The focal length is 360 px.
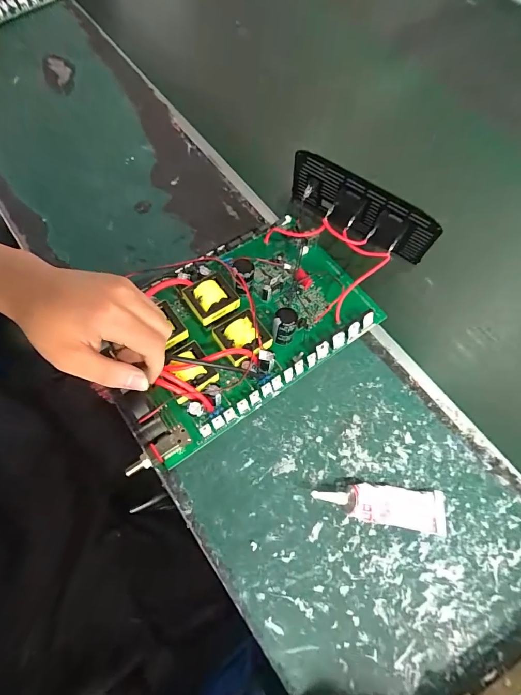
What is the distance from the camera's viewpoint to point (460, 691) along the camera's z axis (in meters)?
0.29

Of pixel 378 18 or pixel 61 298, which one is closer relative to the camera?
pixel 61 298

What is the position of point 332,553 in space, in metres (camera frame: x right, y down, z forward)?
(0.065, 0.187, 0.326)

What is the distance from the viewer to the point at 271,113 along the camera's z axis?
1366mm

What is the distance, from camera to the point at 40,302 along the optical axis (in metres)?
0.28

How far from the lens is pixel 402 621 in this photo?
309mm

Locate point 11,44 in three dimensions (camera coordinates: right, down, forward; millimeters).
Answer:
(-397, -481, 571)

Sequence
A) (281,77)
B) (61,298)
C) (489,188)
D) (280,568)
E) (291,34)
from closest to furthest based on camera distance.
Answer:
(61,298) → (280,568) → (489,188) → (291,34) → (281,77)

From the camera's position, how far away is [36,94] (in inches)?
21.68

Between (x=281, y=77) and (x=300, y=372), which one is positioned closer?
(x=300, y=372)

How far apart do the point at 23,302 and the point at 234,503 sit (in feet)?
0.82

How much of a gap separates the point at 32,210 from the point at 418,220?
47.2 centimetres

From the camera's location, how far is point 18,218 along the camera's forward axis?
453 millimetres

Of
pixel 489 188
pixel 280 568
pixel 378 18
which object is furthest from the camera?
pixel 378 18

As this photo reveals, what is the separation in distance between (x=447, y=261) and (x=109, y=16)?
0.92 metres

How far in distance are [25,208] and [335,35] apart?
2.805ft

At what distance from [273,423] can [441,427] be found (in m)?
0.18

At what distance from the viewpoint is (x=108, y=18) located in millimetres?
769

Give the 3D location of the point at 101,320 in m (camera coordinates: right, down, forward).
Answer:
(-0.114, -0.019, 0.258)

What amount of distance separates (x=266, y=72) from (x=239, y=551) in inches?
56.00

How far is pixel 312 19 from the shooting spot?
2.857ft

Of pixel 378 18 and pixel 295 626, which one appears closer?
pixel 295 626

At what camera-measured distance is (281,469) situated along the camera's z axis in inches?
13.86
